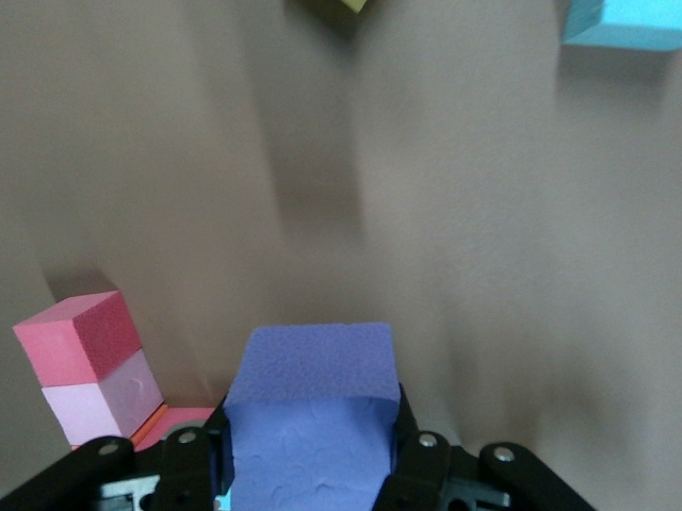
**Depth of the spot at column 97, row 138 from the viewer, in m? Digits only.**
0.331

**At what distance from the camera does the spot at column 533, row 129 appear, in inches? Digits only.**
10.7

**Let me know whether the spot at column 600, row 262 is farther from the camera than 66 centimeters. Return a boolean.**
false

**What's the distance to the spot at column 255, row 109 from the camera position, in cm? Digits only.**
30.1

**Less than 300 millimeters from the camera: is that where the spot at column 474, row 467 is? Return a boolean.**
true

